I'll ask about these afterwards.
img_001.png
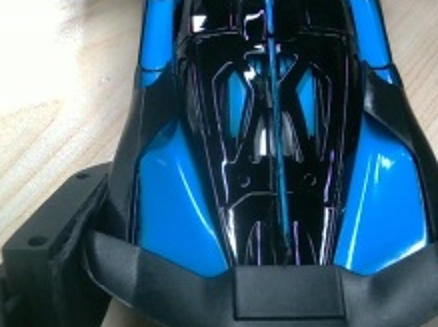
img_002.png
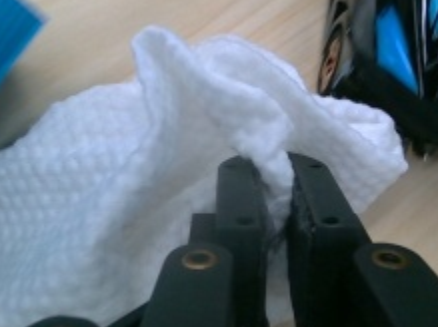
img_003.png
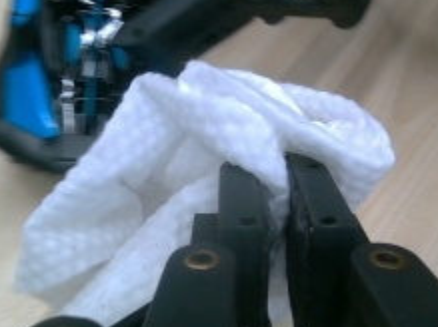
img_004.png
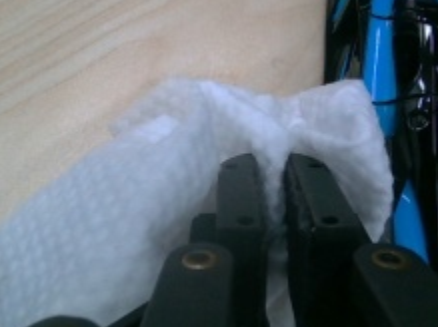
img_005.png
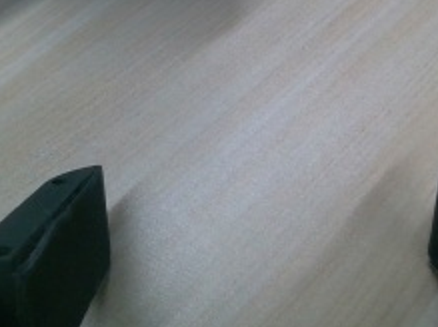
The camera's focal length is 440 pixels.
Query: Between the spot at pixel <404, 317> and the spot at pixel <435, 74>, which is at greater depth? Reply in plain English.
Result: The spot at pixel <435, 74> is the more distant one.
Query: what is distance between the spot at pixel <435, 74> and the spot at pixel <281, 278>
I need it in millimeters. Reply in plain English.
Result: It comes to 75 millimetres.
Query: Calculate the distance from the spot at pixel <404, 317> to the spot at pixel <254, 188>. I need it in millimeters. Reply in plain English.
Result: Estimated: 46 millimetres.
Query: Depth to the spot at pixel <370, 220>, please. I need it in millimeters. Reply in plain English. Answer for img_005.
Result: Looks like 108 millimetres.
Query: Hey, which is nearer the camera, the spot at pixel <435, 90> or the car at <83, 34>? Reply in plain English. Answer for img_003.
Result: The car at <83, 34> is the nearer one.
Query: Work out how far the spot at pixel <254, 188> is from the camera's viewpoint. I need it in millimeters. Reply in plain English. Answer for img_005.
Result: Around 112 millimetres.
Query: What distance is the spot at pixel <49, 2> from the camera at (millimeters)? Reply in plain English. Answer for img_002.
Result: Roughly 142 millimetres.
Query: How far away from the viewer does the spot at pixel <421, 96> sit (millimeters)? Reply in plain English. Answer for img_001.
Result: I'd say 127 millimetres.
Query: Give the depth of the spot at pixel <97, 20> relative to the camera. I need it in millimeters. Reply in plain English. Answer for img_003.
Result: Estimated at 147 millimetres.
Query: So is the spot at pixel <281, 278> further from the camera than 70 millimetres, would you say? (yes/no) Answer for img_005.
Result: yes
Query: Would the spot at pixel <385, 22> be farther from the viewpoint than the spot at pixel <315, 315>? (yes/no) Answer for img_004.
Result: yes
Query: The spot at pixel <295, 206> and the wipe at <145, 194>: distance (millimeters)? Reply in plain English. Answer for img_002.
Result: About 30 millimetres.
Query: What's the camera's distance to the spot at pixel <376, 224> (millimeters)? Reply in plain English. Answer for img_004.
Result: Maybe 90 millimetres.
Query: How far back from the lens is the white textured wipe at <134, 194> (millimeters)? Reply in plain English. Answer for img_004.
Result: Estimated at 86 millimetres.
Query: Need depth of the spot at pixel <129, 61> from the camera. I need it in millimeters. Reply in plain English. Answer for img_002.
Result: Around 137 millimetres.
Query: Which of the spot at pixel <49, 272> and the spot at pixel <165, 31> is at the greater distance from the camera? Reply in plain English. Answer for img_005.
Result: The spot at pixel <165, 31> is further away.
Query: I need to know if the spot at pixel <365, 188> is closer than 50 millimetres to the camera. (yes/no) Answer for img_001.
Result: no
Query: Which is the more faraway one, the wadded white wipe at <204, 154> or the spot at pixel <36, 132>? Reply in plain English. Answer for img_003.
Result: Probably the spot at pixel <36, 132>.
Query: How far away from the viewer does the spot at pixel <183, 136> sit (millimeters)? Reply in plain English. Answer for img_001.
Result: Maybe 87 millimetres.
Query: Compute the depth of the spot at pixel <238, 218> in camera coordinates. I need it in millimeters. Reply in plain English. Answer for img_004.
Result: About 69 millimetres from the camera.
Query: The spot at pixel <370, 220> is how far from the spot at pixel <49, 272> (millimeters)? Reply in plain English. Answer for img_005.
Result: That's roughly 76 millimetres.
